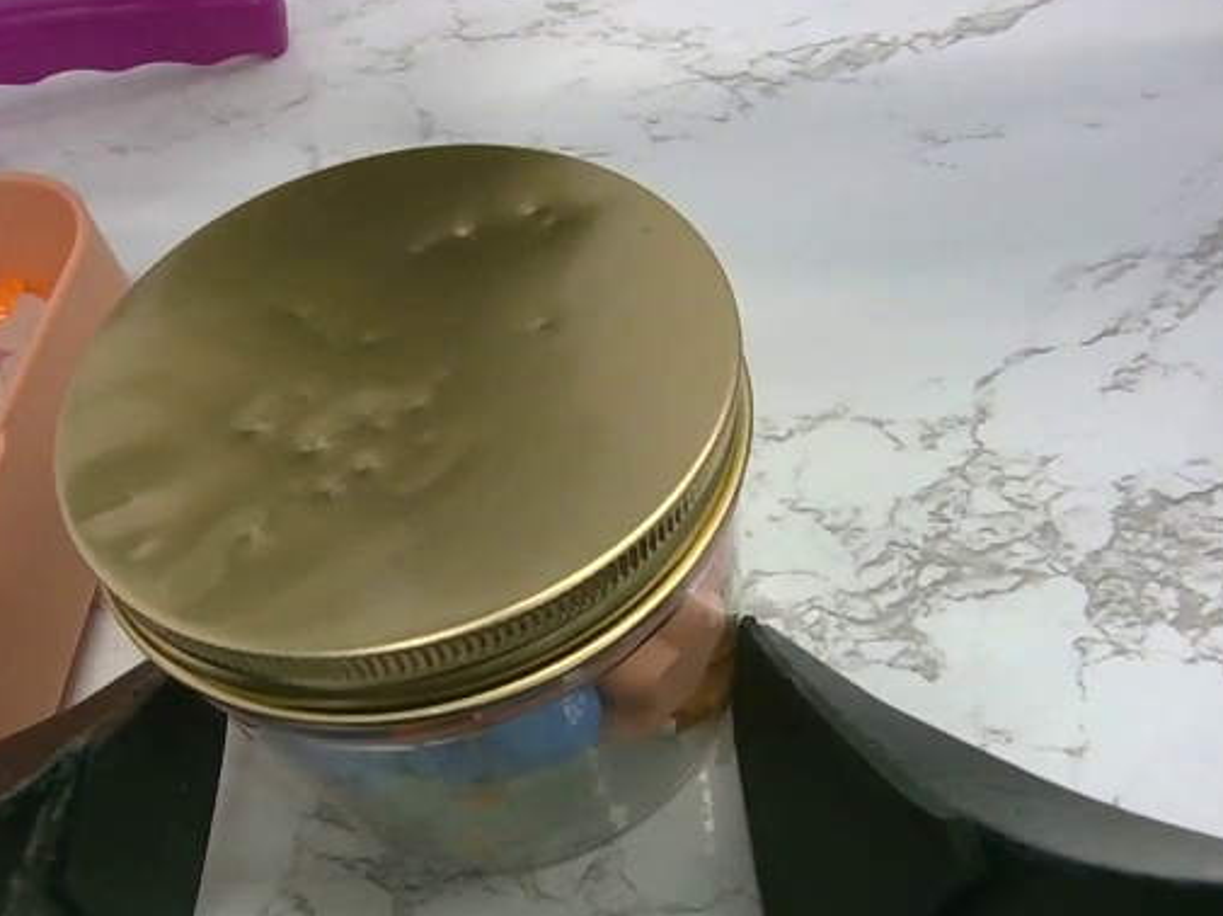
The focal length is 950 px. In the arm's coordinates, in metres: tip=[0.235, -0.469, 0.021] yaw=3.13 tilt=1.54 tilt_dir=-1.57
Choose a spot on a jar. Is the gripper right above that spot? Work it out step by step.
Jar: pixel (403, 444)
Going straight down, the gripper lands at: (485, 653)
Offset right in the picture ≈ 0.007 m (as if seen from straight overhead; perspective puts the point's pixel left of the landing spot)
Offset up in the picture ≈ -0.011 m (as if seen from straight overhead; perspective puts the point's pixel above the landing spot)
Picture right, in the arm's axes = (cos(yaw), sin(yaw)) = (cos(3.13), sin(3.13)) = (-1.000, 0.012)
Picture up, in the arm's axes = (-sin(yaw), cos(yaw)) = (-0.012, -1.000)
Move = offset right × picture right + offset up × picture up = 0.007 × (-1.000, 0.012) + (-0.011) × (-0.012, -1.000) = (-0.007, 0.011) m
Target = tip + move = (0.235, -0.469) + (-0.007, 0.011) = (0.228, -0.458) m
Distance to move = √((-0.007)² + 0.011²) = 0.013 m
Lined up (within 0.02 m)? 0.013 < 0.02, so yes
